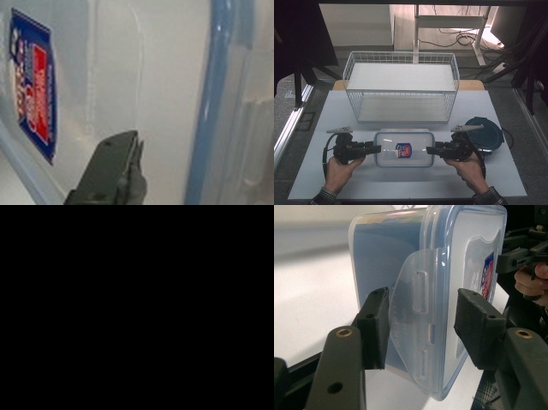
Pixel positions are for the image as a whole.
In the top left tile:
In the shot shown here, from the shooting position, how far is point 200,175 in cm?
8.2

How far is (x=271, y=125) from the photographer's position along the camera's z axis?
8.9 centimetres

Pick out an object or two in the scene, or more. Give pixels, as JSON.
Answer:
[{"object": "box", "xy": [157, 56]}]

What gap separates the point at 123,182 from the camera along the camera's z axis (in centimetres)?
7.8

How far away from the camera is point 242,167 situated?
0.087 m

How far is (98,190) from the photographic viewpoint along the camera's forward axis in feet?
0.246
